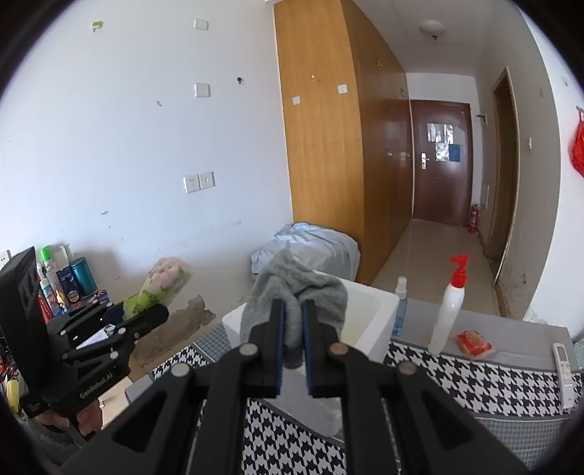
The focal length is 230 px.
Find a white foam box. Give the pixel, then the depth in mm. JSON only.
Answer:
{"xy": [380, 311], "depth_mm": 257}

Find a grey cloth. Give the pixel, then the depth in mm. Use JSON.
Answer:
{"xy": [292, 292], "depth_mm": 126}

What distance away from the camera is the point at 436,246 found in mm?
2363

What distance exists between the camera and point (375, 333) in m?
0.224

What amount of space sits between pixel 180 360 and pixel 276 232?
1.296m

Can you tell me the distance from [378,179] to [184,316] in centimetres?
160.8

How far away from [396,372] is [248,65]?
1.632 metres

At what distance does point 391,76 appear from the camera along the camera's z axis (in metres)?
1.696

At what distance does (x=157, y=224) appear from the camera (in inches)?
36.64

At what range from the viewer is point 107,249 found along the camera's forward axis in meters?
0.741

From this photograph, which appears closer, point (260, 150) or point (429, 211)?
point (260, 150)

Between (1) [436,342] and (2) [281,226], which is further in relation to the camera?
(2) [281,226]

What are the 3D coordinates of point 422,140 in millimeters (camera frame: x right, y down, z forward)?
(2057, -1713, 2789)

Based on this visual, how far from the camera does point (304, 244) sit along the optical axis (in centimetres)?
143.9

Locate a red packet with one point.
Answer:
[475,344]

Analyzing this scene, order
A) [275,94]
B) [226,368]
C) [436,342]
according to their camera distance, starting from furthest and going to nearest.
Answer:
[275,94] > [436,342] > [226,368]

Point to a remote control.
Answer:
(564, 369)

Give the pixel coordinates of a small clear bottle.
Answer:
[400, 307]

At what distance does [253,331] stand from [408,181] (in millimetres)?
3289

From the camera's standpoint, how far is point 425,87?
235.5 cm

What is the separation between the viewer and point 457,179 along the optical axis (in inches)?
105.10

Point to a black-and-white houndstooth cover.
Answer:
(475, 376)

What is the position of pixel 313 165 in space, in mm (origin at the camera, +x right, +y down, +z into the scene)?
(146, -574, 1464)
